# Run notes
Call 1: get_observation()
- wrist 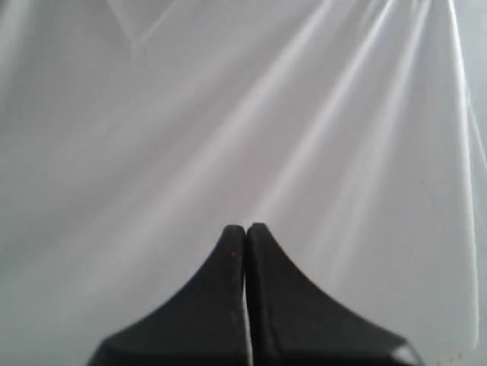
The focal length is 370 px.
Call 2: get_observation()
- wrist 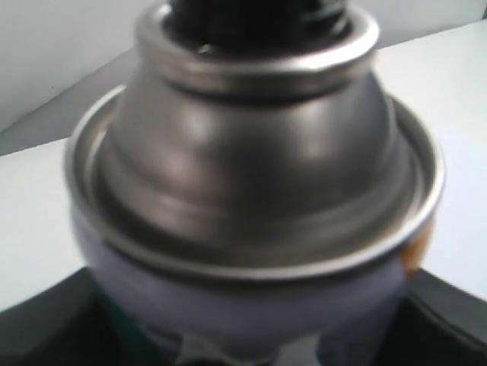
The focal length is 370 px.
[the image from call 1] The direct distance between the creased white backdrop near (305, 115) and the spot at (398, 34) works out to 9.2 inches.
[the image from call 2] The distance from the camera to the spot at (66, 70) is 18.6 inches.
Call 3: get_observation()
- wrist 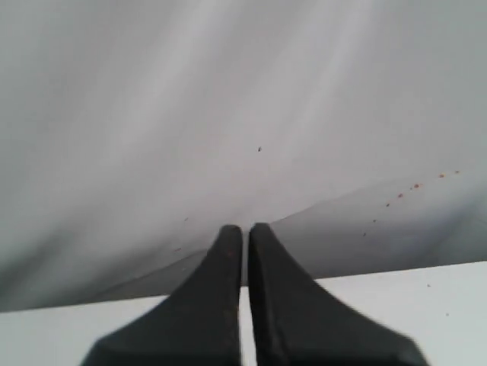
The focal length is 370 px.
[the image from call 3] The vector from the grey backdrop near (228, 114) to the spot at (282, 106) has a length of 2.7 inches.
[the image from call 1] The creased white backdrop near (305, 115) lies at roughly 26.4 inches from the camera.
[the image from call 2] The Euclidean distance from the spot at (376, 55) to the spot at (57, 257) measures 21.9 inches.
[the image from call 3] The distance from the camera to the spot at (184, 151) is 19.5 inches.
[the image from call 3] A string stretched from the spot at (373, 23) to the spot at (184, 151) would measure 10.9 inches.
